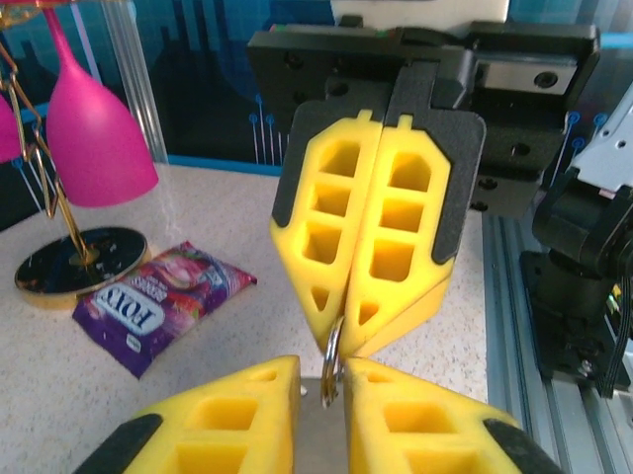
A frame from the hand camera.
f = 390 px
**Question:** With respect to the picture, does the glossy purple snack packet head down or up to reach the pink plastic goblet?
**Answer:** Up.

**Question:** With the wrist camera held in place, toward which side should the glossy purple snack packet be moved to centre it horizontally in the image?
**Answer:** Right.

